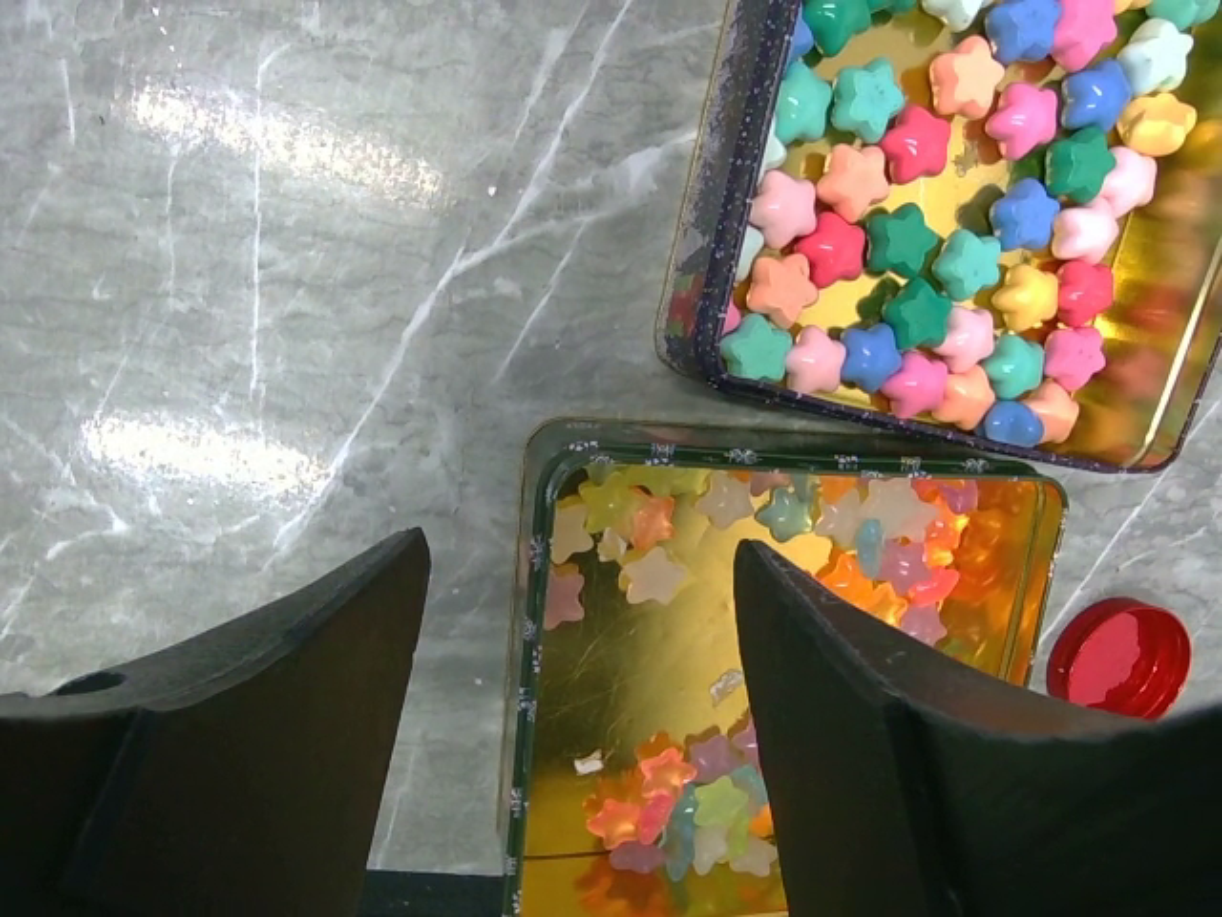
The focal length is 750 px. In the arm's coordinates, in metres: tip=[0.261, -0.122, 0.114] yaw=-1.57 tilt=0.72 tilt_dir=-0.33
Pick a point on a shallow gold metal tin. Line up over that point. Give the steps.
Shallow gold metal tin: at (621, 677)
Going straight down, the gripper lands at: (528, 483)
Offset right in the image ≈ 0.039 m
Offset up in the image ≈ -0.083 m
Image right, in the arm's axes = (cos(yaw), sin(yaw)) = (cos(-1.57), sin(-1.57)) = (0.001, -1.000)
Image up, in the arm's axes = (-sin(yaw), cos(yaw)) = (1.000, 0.001)
Move = offset right × image right + offset up × image up = 0.039 × (0.001, -1.000) + (-0.083) × (1.000, 0.001) = (-0.083, -0.039) m
Target = tip + move = (0.261, -0.122) + (-0.083, -0.039) = (0.178, -0.161) m
Distance to move = √((-0.083)² + (-0.039)²) = 0.092 m
Lined up to begin with (within 0.02 m)? 0.092 ≥ 0.02, so no
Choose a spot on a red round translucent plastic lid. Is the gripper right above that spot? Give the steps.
Red round translucent plastic lid: at (1121, 658)
Going straight down, the gripper lands at: (528, 483)
Offset right in the image ≈ 0.270 m
Offset up in the image ≈ -0.103 m
Image right, in the arm's axes = (cos(yaw), sin(yaw)) = (cos(-1.57), sin(-1.57)) = (0.001, -1.000)
Image up, in the arm's axes = (-sin(yaw), cos(yaw)) = (1.000, 0.001)
Move = offset right × image right + offset up × image up = 0.270 × (0.001, -1.000) + (-0.103) × (1.000, 0.001) = (-0.103, -0.270) m
Target = tip + move = (0.261, -0.122) + (-0.103, -0.270) = (0.158, -0.392) m
Distance to move = √((-0.103)² + (-0.270)²) = 0.289 m
Lined up (within 0.02 m)? 0.289 ≥ 0.02, so no
